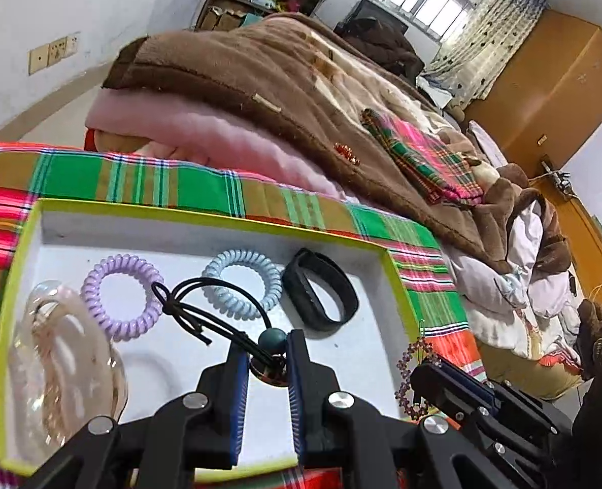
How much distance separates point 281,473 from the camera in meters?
0.149

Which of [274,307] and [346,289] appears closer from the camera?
[274,307]

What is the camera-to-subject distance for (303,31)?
897 millimetres

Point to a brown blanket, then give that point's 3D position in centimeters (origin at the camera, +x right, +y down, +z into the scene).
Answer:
[271, 78], at (-3.9, -25.4, 42.9)

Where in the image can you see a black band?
[324,295]

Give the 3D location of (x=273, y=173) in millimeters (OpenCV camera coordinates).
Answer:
(-34, -91, 393)

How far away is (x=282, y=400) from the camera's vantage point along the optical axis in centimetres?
18.0

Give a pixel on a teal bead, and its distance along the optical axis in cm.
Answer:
[272, 341], 12.2 cm

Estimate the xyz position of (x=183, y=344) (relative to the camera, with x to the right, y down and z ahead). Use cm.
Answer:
(-6.9, 5.9, 16.9)

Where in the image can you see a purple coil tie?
(122, 290)

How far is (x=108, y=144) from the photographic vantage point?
1.199 ft

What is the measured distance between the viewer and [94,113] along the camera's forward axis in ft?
1.145

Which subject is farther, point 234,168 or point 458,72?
point 458,72

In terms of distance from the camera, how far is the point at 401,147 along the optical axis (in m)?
0.658

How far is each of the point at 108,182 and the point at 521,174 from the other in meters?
1.509

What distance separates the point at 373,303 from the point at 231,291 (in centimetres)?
13.3

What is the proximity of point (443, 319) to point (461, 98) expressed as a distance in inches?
101.07

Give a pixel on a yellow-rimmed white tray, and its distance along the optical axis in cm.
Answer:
(17, 266), 11.2 cm

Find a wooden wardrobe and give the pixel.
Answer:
(550, 83)

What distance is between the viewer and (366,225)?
0.343m

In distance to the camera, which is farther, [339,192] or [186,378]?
[339,192]

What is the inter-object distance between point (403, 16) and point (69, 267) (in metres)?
2.714

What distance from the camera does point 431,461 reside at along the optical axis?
0.181 feet
